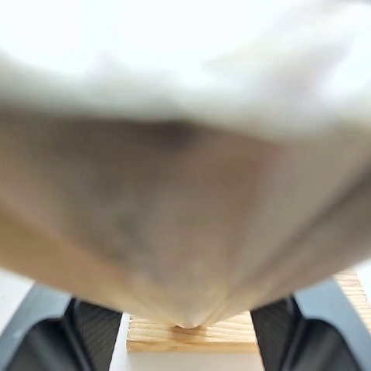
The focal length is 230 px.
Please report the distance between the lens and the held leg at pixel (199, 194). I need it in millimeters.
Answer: Close to 56 millimeters.
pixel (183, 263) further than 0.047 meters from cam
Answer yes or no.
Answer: yes
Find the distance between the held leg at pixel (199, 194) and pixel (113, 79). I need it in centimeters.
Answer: My estimate is 5.9 centimeters.
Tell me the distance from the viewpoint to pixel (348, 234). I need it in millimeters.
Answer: Around 64 millimeters.
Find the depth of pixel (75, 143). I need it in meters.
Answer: Roughly 0.063 meters.
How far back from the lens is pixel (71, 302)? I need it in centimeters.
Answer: It's 5.7 centimeters away.
